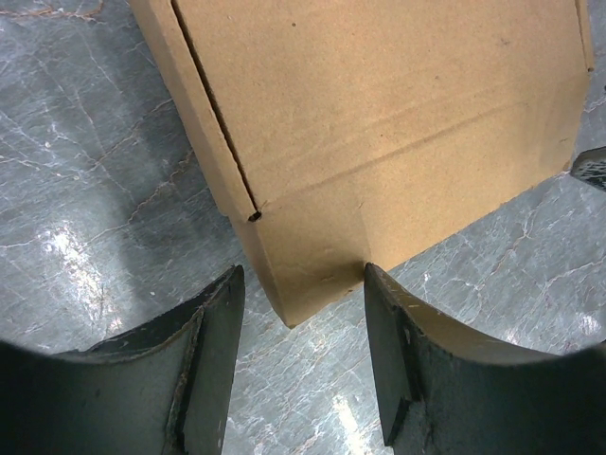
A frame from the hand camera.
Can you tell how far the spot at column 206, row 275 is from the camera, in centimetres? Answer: Roughly 16.4cm.
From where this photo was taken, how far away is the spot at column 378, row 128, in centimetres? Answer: Roughly 13.3cm.
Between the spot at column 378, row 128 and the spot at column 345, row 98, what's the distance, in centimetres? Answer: Roughly 1.7cm.
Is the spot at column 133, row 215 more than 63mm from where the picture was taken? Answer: Yep.
